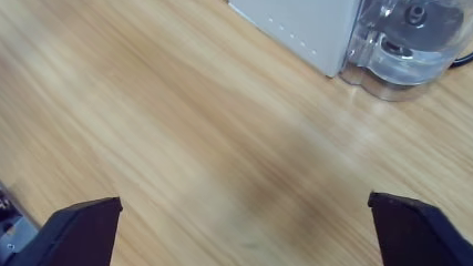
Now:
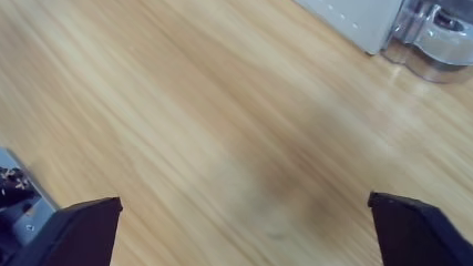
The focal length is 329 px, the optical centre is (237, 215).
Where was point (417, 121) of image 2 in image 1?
[374, 136]
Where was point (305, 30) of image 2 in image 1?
[271, 56]
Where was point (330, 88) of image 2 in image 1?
[296, 107]
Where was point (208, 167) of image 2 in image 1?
[185, 183]
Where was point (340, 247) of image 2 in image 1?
[311, 254]
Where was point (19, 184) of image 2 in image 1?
[0, 204]
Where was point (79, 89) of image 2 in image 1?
[59, 112]
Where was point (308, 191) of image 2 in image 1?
[279, 202]
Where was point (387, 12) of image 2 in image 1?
[341, 40]
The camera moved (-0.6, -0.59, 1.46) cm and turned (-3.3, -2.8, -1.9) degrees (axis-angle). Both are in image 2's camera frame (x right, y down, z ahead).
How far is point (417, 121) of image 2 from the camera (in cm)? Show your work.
Match in image 1: (374, 136)
Lens distortion: small
Without the rotation = (374, 136) rotated by (3.3, 2.8, 1.9) degrees = (399, 119)
Parallax in x = 399 - 417 = -18 px
Pixels from centre = 399 - 237 = 162 px
Depth = (focal length × move right - pixels from centre × move ahead) / parallax = (329 × (-0.6) - 162 × 1.46) / (-18) = (-197.4 - 236.52) / (-18) = -433.92 / (-18) = 24.1 cm
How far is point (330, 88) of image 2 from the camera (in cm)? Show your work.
Match in image 1: (296, 107)
Lens distortion: small
Without the rotation = (296, 107) rotated by (3.3, 2.8, 1.9) degrees = (318, 87)
Parallax in x = 318 - 330 = -12 px
Pixels from centre = 318 - 237 = 81 px
Depth = (focal length × move right - pixels from centre × move ahead) / parallax = (329 × (-0.6) - 81 × 1.46) / (-12) = (-197.4 - 118.26) / (-12) = -315.66 / (-12) = 26.3 cm
